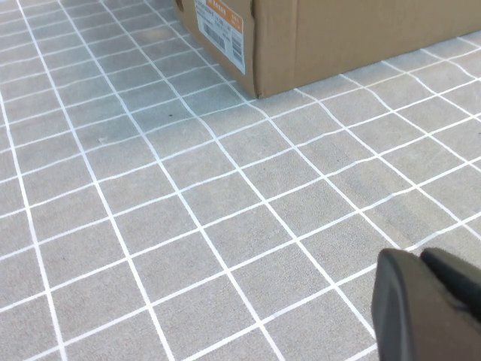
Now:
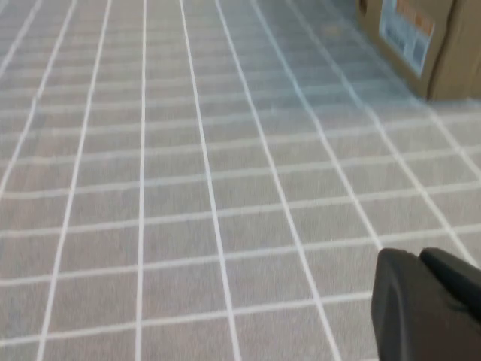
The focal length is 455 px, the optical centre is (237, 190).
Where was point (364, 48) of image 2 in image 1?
[190, 50]
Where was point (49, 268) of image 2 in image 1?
out of view
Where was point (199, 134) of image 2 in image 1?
[20, 192]
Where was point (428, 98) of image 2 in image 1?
[258, 95]
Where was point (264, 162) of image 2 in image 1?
[100, 211]
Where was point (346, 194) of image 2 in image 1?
[191, 224]
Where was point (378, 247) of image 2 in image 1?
[230, 279]
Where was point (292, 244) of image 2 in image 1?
[141, 303]
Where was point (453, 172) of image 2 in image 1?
[292, 172]
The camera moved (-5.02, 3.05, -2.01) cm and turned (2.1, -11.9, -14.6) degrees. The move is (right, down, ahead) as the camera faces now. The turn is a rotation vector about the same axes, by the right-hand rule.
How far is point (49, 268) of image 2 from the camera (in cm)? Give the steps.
In image 1: out of view, so can't triangulate
Depth ≈ 27.1 cm
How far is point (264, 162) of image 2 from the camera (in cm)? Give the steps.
In image 1: (100, 211)
Lens distortion: small
Without the rotation = (100, 211) rotated by (-2.1, 11.9, 14.6) degrees = (194, 204)
Disparity in x = 194 - 264 = -70 px
Pixels from centre = 194 - 237 = -43 px
Depth = (focal length * move right - pixels from centre * move ahead) / disparity = (455 * (-5.02) - (-43) * (-2.01)) / (-70) = (-2284.1 - 86.43) / (-70) = -2370.53 / (-70) = 33.9 cm
